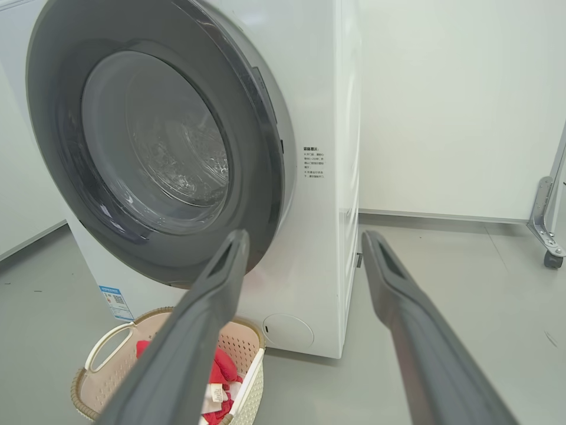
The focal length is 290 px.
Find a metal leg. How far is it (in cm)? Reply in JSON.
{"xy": [556, 252], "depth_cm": 77.8}
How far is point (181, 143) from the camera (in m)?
0.472
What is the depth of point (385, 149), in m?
0.909
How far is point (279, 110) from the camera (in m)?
0.359
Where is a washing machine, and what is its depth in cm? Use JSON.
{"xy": [234, 146], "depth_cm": 38.0}
